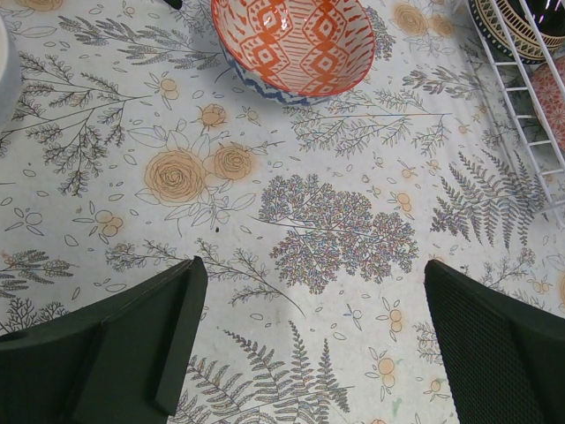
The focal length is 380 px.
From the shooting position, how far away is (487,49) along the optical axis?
37.1cm

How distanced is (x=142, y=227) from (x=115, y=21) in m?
0.159

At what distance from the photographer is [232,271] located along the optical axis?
0.257m

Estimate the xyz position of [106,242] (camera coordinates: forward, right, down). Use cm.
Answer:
(24.4, -10.8, 1.9)

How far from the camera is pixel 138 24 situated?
0.296 m

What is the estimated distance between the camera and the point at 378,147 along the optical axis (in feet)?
1.046

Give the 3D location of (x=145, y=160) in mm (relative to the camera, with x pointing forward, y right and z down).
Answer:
(265, -92, -35)

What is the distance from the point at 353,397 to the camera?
251 mm

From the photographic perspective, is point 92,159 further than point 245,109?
No

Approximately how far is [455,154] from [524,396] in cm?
30.4

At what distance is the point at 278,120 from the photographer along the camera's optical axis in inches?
11.88

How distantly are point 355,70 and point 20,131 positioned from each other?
0.225m

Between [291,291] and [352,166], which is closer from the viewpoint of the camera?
[291,291]

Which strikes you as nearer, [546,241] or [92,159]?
[92,159]

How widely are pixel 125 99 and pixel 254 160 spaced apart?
98mm

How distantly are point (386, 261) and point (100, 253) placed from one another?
0.197m

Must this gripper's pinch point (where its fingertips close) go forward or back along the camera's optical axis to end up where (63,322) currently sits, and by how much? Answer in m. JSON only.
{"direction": "back", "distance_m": 0.060}

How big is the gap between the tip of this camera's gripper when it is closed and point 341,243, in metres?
0.138

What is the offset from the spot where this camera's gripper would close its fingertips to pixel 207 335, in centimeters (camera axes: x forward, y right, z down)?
(9.2, -5.8, 5.7)

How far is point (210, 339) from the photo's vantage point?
0.789 feet

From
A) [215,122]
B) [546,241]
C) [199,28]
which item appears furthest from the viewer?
[546,241]

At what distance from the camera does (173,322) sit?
119mm

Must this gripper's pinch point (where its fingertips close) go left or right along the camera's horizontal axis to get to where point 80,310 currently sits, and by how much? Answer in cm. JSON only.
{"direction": "left", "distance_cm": 6.0}

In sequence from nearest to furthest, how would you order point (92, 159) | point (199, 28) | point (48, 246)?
1. point (48, 246)
2. point (92, 159)
3. point (199, 28)

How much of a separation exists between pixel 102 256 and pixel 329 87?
198 millimetres

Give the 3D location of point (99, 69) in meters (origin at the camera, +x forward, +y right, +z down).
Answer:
(0.277, -0.127, -0.099)

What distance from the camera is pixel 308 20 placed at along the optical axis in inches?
12.17
